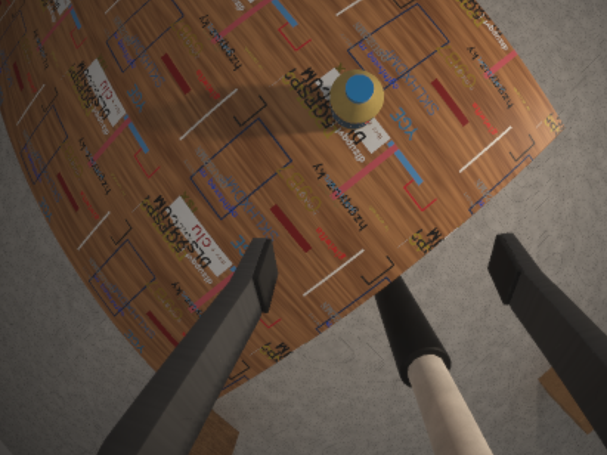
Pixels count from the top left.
For my depth test, please say which of the bottle at (356, 98) and pixel (201, 118) is the farther object.
A. the bottle at (356, 98) B. pixel (201, 118)

B

camera to pixel (355, 80) distance pls
A. 12.7 in B. 21.2 in

A

quick q: pixel (112, 409) under 140 in from the cam?
A. No B. Yes

B

What distance separates pixel (25, 113) from the bottle at (356, 98)?
A. 3.1 in B. 26.5 in C. 13.0 in D. 6.4 in

B

Given pixel (145, 77) and pixel (67, 299), return the one farther from the camera.
A. pixel (67, 299) B. pixel (145, 77)

A

Quick sanity check: pixel (25, 113) more than 10 in out from the camera?
A. Yes B. No

A

What is the distance between the camera and pixel (64, 45)?
A. 18.8 in B. 63.6 in C. 34.6 in D. 10.2 in

A

How far would I have to move to get from pixel (64, 45) to pixel (201, 118) in a straight line?
A. 23.2 in B. 14.4 in

B

